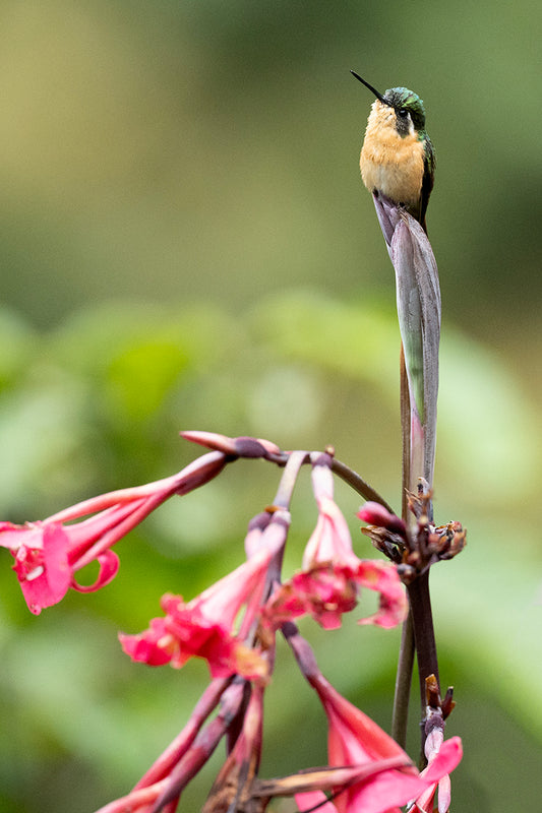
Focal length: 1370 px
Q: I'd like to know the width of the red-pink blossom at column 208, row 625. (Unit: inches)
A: 1.5
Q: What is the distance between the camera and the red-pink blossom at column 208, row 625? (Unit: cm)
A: 52.9
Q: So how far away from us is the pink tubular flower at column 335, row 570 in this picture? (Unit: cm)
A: 53.4
